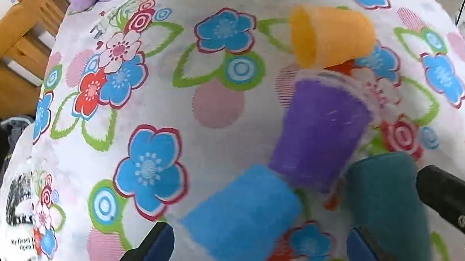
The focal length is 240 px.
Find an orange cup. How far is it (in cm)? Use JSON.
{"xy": [328, 36], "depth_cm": 17.3}
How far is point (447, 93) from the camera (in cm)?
22.4
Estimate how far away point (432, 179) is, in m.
0.088
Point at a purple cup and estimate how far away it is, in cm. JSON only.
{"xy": [326, 120], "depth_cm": 15.7}
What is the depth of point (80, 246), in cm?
20.2
